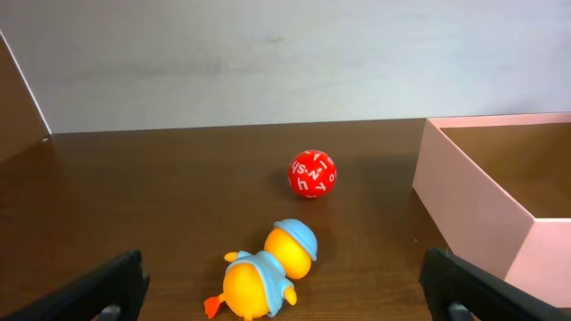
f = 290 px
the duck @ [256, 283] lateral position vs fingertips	1 inch to the left.
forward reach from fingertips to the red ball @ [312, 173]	10 inches.
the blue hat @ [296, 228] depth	11 inches.
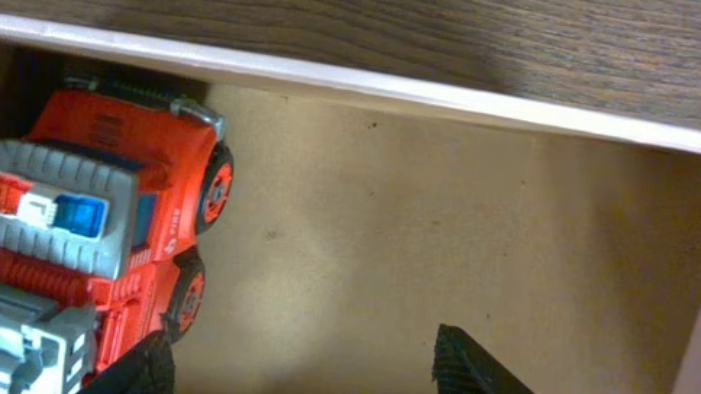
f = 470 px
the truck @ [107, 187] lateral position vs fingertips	2 inches to the left.
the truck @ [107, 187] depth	5 inches.
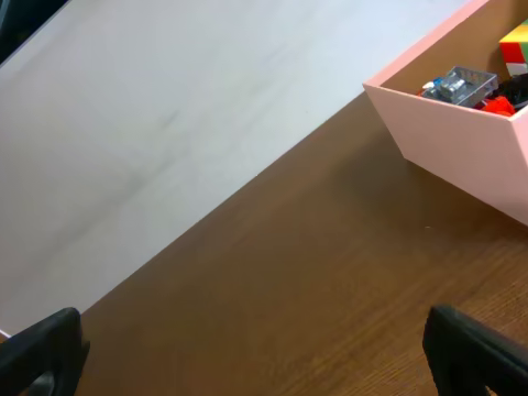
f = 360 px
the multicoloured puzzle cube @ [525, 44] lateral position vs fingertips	10 inches to the right.
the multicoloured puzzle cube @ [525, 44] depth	13 inches.
